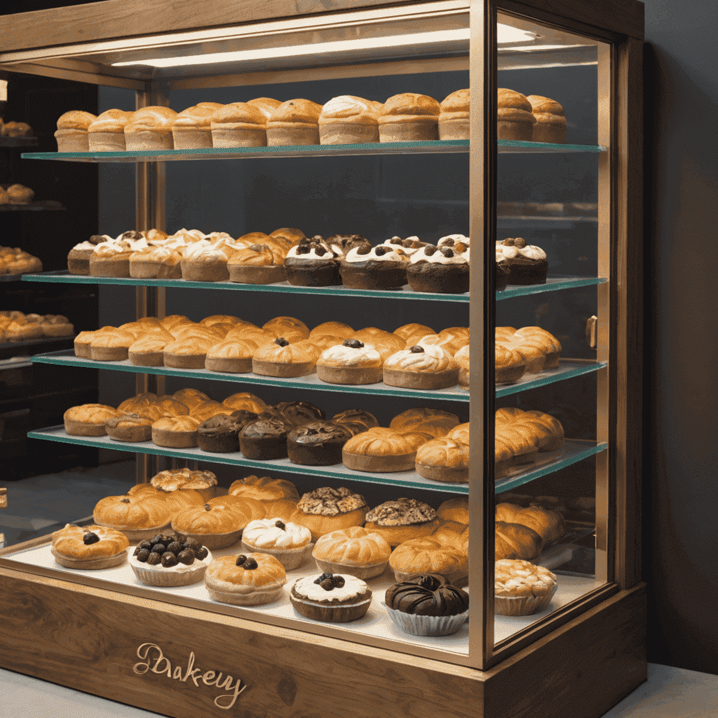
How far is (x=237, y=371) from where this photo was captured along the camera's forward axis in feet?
12.4

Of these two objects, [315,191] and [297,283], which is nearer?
[297,283]

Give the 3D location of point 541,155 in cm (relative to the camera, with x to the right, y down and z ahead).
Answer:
(56, -62, 321)

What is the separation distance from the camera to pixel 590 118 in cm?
355

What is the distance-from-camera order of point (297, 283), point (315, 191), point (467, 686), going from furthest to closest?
point (315, 191) > point (297, 283) > point (467, 686)

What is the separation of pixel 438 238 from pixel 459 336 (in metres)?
0.52

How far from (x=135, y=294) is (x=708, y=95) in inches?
96.2

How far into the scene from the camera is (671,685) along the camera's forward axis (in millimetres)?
3795

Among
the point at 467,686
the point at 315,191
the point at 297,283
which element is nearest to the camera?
the point at 467,686

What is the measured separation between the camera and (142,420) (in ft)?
13.4

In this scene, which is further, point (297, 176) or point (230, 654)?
point (297, 176)

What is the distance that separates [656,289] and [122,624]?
227 cm

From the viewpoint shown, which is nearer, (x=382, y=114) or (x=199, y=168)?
(x=382, y=114)

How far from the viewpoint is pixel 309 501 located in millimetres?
3996

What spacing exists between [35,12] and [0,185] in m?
0.66

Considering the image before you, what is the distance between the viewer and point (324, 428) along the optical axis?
12.1 ft

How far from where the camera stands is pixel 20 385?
4.09 meters

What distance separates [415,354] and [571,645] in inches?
41.6

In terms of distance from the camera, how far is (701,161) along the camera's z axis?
12.3 feet

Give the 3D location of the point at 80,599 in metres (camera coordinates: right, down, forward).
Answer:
(-0.99, 0.86, 3.67)

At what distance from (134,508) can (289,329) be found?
0.92 metres

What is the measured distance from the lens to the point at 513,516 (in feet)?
10.4

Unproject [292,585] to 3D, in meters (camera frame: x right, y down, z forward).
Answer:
(-0.22, 0.76, 3.47)
